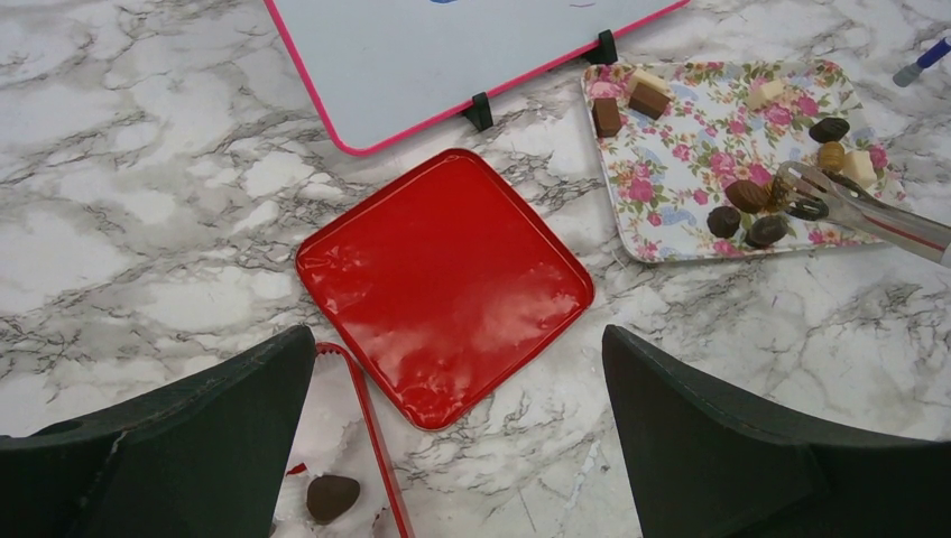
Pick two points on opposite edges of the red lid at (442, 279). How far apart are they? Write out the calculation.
Real size ≈ 18.7 cm
Endpoints: (374, 195), (516, 370)
Size in the image = √((516 − 374)² + (370 − 195)²) = 225 px
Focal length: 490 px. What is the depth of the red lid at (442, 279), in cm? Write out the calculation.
Depth = focal length × real size ÷ size in the image = 490 × 18.7 ÷ 225 = 40.7 cm
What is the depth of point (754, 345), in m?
0.41
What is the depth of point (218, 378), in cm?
10.0
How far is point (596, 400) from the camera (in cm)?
37.7
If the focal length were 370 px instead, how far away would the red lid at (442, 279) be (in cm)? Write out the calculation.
Depth = focal length × real size ÷ size in the image = 370 × 18.7 ÷ 225 = 30.8 cm
